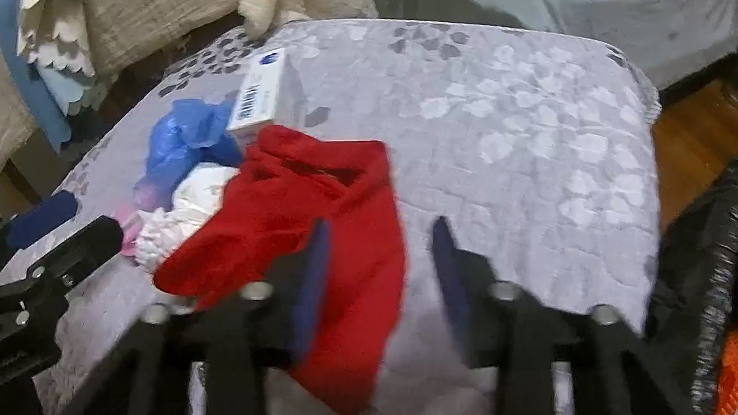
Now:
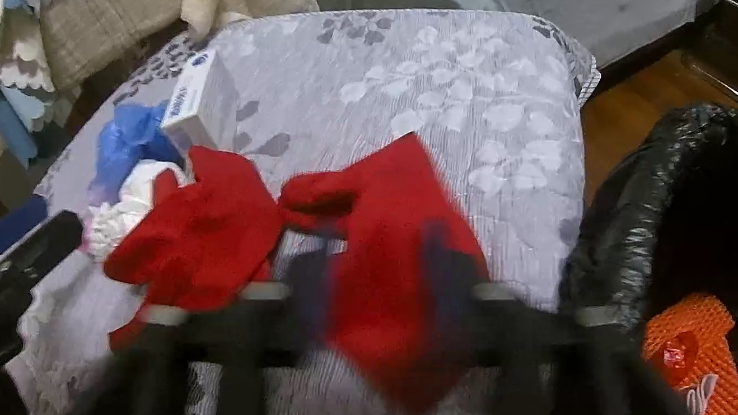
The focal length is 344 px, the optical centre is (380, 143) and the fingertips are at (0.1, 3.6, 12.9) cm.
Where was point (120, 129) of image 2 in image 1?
[178, 126]
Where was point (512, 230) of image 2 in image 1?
[603, 264]
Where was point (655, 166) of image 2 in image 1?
[732, 208]
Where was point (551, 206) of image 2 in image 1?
[637, 242]
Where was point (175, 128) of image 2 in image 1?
[246, 132]
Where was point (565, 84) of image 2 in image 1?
[641, 117]
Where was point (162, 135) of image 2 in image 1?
[228, 138]
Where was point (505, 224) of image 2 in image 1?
[597, 258]
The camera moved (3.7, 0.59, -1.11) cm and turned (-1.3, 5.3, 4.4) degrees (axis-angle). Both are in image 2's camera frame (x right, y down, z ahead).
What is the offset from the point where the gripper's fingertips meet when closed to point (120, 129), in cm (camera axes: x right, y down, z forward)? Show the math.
In image 1: (178, 126)
Lens distortion: too large to triangulate
Depth ≈ 19.7 cm
Right of the camera ≈ -18.9 cm
Down from the camera ≈ -1.1 cm
Offset = (right, down, depth) - fingertips = (-18.9, -1.1, 19.7) - (0.1, 3.6, 12.9) = (-19.0, -4.7, 6.8) cm
Between the fingers? no
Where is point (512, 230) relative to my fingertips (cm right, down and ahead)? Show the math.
In image 1: (603, 264)
Lens distortion: too large to triangulate
Depth ≈ 16.3 cm
Right of the camera ≈ 6.7 cm
Down from the camera ≈ 4.4 cm
Offset = (right, down, depth) - fingertips = (6.7, 4.4, 16.3) - (0.1, 3.6, 12.9) = (6.6, 0.8, 3.4) cm
Between the fingers? no
